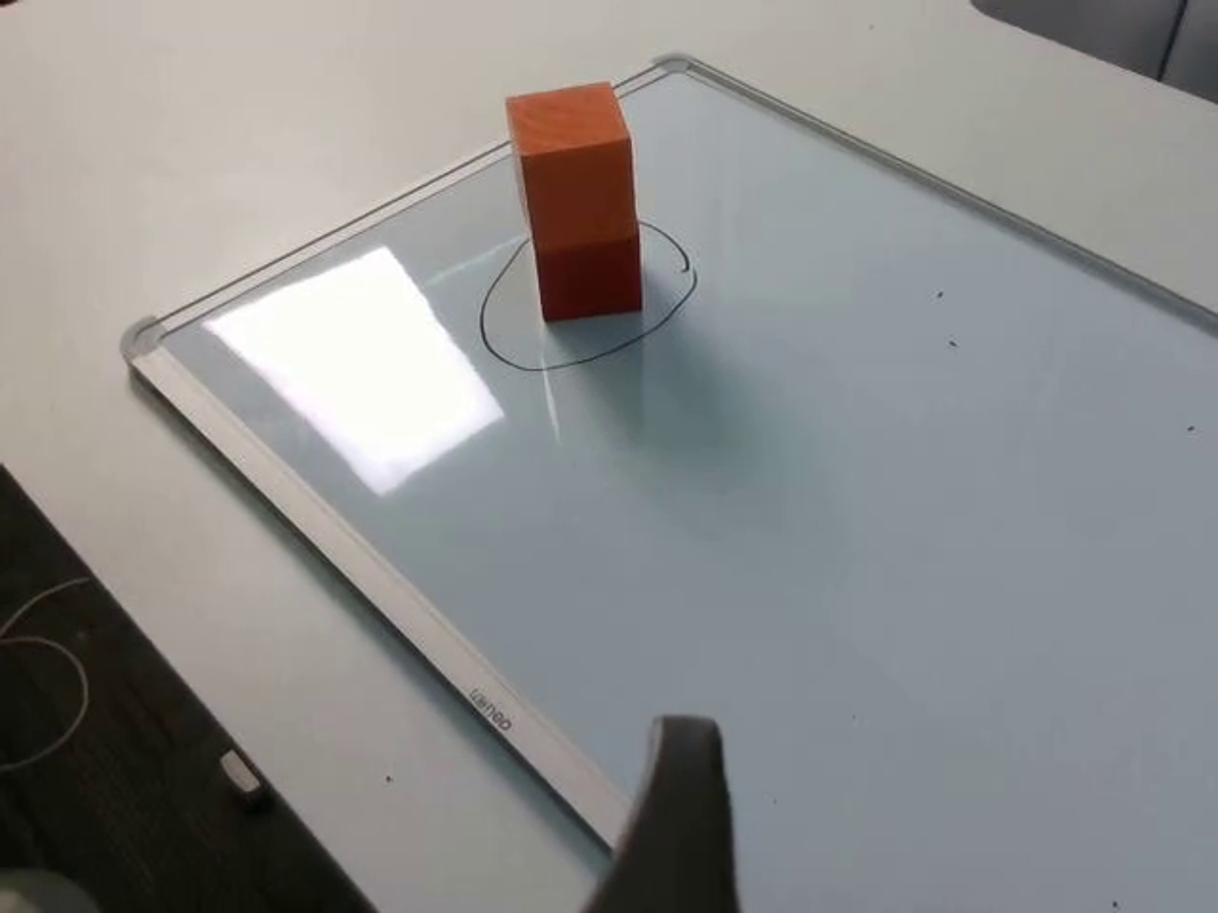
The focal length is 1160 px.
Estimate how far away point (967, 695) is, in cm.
43.1
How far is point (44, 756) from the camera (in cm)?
129.7
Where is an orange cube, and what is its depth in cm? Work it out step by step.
Location: (568, 132)
Opposite edges: (563, 91), (600, 314)
Span in pixels = √((600 − 563)² + (314 − 91)²) = 226 px
True span ≈ 10.6 cm
Depth = focal length × true span / span in pixels = 1160 × 10.6 / 226 = 54.4 cm
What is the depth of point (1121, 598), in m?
0.459
